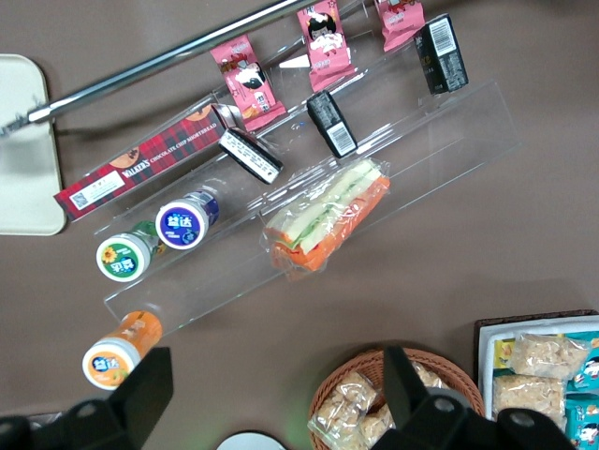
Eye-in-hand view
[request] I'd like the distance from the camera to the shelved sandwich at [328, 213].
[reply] 337 mm
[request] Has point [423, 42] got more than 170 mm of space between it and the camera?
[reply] yes
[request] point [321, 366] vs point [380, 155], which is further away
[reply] point [321, 366]
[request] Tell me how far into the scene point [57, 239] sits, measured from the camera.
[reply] 583 mm
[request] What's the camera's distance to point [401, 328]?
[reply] 616 mm
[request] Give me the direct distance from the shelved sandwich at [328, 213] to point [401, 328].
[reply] 367 mm
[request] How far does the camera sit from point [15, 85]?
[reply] 519 mm
